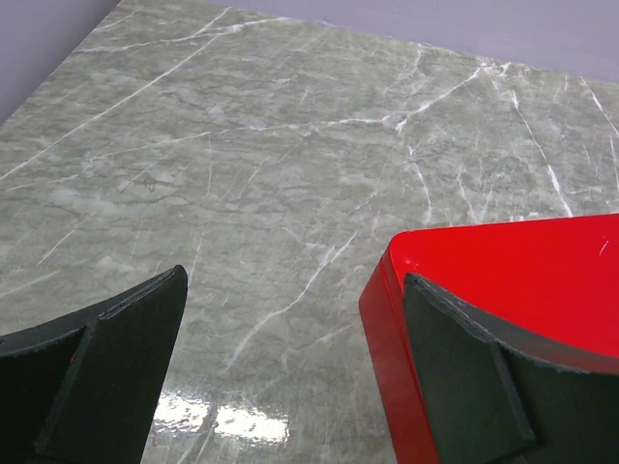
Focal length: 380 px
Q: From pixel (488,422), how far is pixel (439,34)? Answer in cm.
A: Approx. 45.7 cm.
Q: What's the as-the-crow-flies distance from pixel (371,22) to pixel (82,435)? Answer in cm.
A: Approx. 46.8 cm.
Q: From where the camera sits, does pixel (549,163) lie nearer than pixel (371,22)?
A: Yes.
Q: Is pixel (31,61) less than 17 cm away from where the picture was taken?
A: No.
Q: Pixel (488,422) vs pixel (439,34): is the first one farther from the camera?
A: No.
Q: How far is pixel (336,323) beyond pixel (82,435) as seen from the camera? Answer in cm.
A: Approx. 15.4 cm.
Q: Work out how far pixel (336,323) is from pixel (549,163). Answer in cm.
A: Approx. 26.0 cm.
